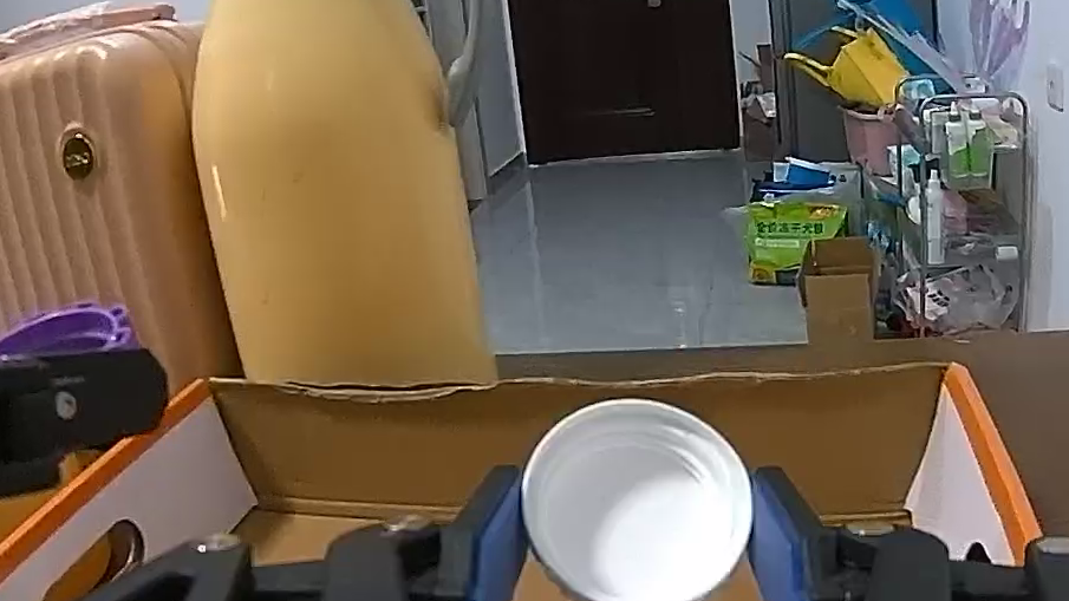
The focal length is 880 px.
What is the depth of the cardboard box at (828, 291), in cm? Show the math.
Real size ≈ 17.8 cm
Edge pixels: (800, 291), (874, 291)
Size in pixels = 874 - 800 = 74 px
Distance = focal length × real size / size in pixels = 880 × 17.8 / 74 = 211.7 cm
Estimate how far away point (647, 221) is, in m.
3.725
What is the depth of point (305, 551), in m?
0.356
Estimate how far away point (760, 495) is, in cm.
13.0
